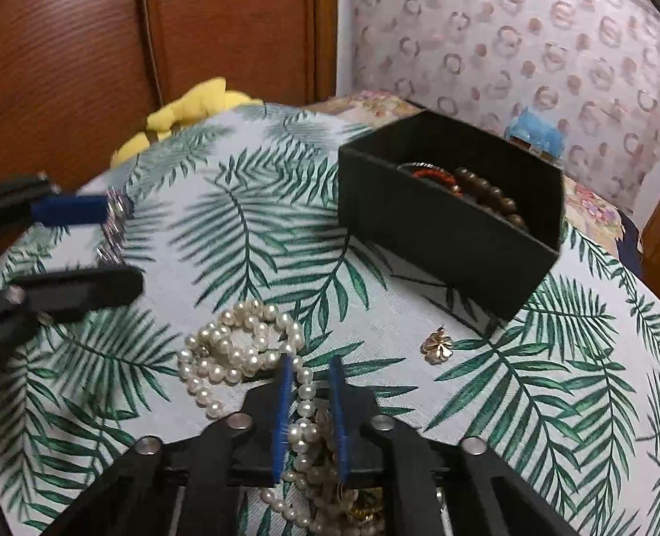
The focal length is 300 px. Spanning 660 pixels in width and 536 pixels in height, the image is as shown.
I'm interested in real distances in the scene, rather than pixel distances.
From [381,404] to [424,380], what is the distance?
2.4cm

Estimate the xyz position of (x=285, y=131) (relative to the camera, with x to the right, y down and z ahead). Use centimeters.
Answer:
(-4.8, -15.8, 31.5)

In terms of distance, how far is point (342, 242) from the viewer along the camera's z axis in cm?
18.9

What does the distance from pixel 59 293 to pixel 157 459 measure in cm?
6.3

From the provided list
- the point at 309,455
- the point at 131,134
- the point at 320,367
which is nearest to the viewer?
the point at 309,455

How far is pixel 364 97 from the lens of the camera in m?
1.23

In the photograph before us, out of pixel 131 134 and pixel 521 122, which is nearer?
pixel 131 134

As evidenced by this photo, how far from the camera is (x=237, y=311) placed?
0.483 feet

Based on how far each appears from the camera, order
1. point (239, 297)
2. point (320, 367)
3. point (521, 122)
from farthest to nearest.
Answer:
point (521, 122) → point (239, 297) → point (320, 367)

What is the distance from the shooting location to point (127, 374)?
0.12 metres

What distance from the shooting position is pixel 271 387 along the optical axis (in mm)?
93

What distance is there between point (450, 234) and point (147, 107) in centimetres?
97.7

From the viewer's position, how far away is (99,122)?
1.968 feet

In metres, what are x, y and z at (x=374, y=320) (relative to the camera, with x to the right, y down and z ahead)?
(0.023, 0.026, 0.150)

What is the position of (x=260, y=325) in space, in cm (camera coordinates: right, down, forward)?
(-3.5, 2.9, 14.4)

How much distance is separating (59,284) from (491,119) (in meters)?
2.15

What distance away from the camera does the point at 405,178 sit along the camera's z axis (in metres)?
0.14

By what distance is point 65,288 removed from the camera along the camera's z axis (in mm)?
70

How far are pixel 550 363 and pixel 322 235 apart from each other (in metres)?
0.16

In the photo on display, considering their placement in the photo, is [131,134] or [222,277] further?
[131,134]

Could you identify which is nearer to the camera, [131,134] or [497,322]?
[497,322]

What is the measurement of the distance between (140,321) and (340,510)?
143 millimetres

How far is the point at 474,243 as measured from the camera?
13.6 cm
